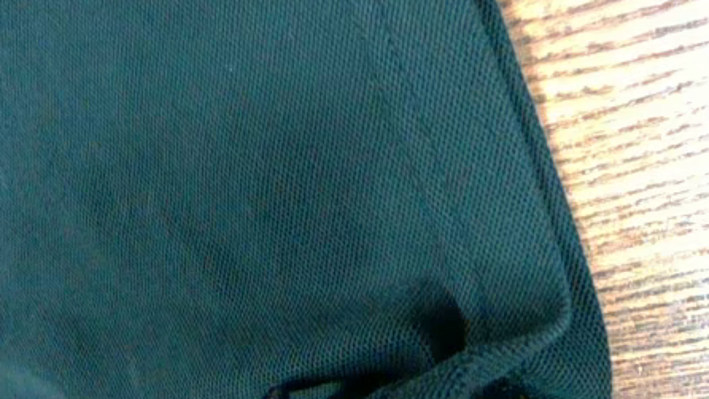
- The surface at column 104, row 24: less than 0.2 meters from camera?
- Yes.
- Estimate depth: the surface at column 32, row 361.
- Around 13.4 centimeters.
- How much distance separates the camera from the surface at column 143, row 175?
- Close to 11.2 centimeters.
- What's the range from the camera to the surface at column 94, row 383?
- That's 12.7 centimeters.
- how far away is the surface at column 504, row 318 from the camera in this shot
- Maybe 8.8 centimeters.
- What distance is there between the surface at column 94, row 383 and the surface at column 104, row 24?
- About 8.5 centimeters apart.
